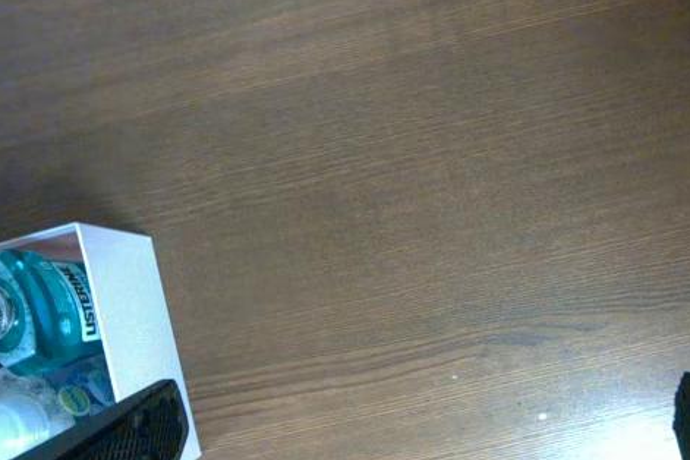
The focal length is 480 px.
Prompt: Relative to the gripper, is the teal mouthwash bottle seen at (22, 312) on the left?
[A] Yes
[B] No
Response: A

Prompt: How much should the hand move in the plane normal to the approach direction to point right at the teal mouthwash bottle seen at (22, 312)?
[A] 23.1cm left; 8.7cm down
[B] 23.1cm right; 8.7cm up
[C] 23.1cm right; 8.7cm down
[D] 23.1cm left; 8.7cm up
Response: A

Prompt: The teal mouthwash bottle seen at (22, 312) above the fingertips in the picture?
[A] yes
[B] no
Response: A

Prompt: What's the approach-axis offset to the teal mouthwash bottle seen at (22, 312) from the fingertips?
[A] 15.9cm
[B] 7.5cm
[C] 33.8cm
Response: A

